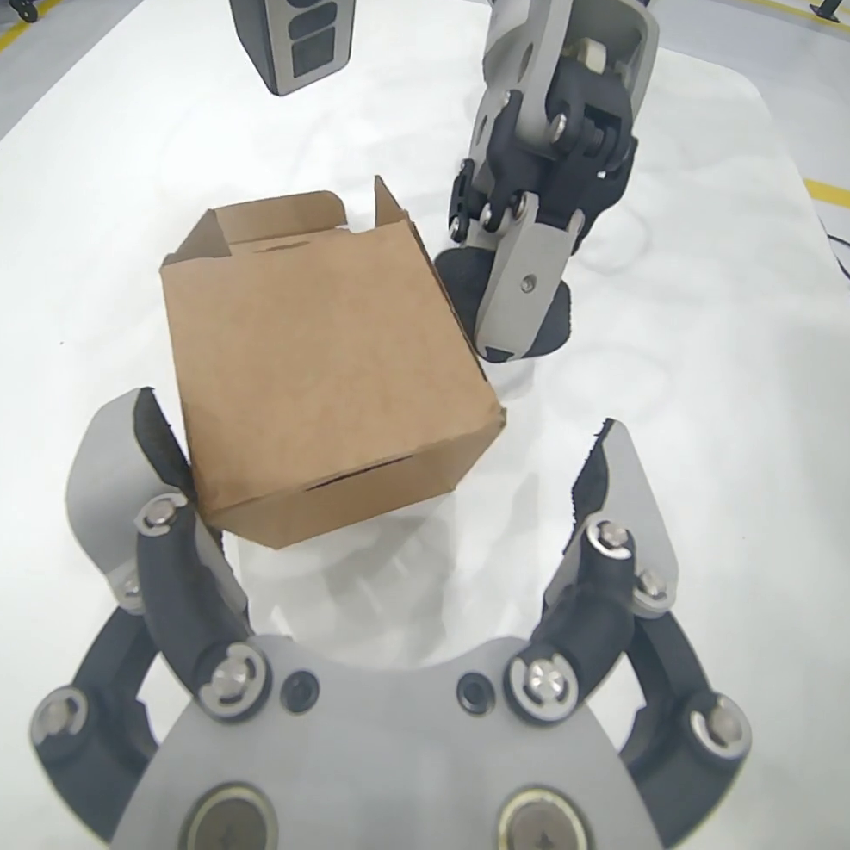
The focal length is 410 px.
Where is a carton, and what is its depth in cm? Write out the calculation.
Position in the image: (313, 372)
Opposite edges: (180, 401), (452, 309)
Apparent size = √((452 - 180)² + (401 - 309)²) = 287 px
Real size ≈ 7.6 cm
Distance = focal length · real size / apparent size = 410 · 7.6 / 287 = 10.9 cm
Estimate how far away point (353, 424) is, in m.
0.104
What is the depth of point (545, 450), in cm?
19.6
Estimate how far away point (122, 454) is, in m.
0.083
